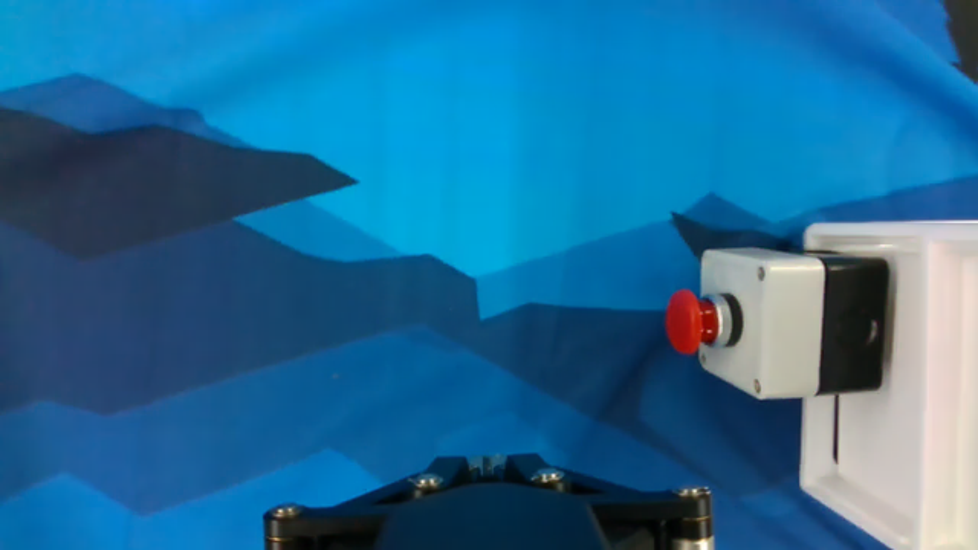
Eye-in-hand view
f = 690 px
For my lab report, what is the width of the red button?
[A] 1.8 cm [B] 1.1 cm [C] 0.7 cm [D] 3.0 cm
Answer: D
